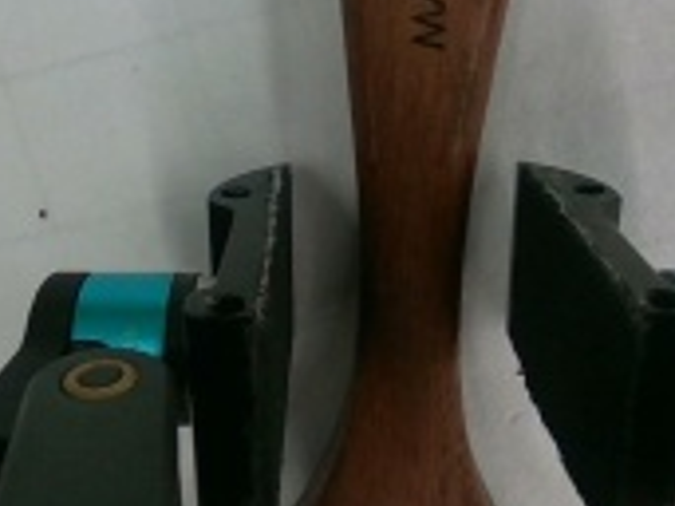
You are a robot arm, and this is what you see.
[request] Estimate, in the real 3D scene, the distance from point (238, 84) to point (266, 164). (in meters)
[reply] 0.010 m.
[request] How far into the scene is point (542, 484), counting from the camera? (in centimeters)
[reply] 12.1 cm.
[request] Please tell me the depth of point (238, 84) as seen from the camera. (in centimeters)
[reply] 10.4 cm.
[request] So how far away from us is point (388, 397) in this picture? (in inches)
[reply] 3.6 in.
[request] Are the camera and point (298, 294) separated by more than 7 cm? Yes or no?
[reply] Yes.
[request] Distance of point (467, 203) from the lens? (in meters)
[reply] 0.087 m.
